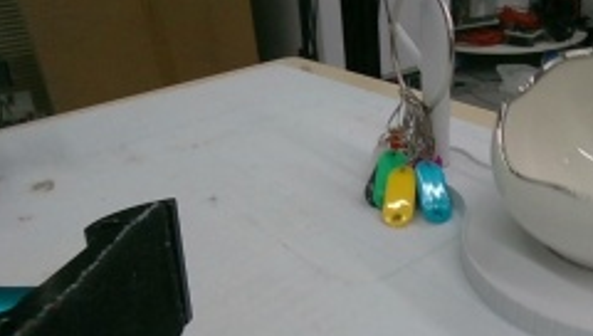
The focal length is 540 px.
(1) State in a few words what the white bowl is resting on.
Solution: A round white base
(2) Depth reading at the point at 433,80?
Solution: I'd estimate 36.6 cm.
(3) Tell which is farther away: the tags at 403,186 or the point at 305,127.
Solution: The point at 305,127, I'd say.
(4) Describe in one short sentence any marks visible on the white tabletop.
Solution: The tabletop has a few small brownish stains or scuffs on it.
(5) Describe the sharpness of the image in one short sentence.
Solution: The image is low-resolution and somewhat blurry.
